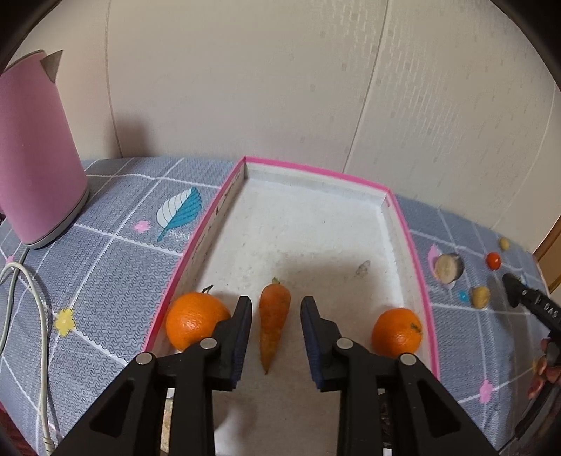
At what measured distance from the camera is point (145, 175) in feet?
0.810

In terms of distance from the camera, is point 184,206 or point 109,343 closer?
point 109,343

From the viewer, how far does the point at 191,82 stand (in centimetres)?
21.0

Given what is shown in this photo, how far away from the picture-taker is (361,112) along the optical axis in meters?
0.222

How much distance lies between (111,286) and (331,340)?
0.177 meters

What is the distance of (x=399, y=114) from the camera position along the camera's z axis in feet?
0.682

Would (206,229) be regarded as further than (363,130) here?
No

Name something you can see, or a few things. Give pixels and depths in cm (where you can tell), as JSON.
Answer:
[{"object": "pink-rimmed tray", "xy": [327, 234], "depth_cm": 20.9}, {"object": "pink kettle", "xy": [35, 151]}, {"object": "carrot", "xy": [274, 324], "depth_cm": 13.1}, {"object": "white cable", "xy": [44, 345]}]

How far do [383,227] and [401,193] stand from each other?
118 millimetres

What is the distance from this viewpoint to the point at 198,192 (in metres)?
0.234

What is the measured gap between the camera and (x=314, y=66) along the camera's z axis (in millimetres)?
186

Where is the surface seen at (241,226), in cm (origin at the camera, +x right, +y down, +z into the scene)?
(-3.3, -1.7, 20.2)

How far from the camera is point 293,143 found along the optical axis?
269 mm

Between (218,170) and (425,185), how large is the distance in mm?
313

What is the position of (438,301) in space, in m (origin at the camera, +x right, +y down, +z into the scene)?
(0.167, 0.059, 0.171)

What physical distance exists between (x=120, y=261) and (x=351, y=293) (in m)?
0.208

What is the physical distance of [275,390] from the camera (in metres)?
0.115

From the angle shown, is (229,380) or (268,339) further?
(268,339)
